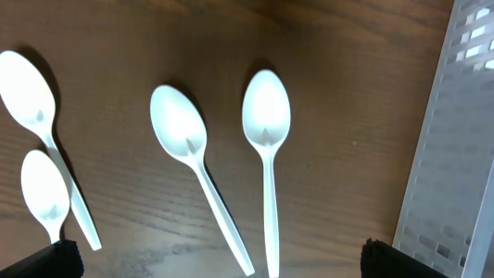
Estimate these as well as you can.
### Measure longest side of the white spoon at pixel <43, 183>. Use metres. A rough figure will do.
0.06 m

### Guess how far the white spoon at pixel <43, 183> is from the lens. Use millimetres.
236 mm

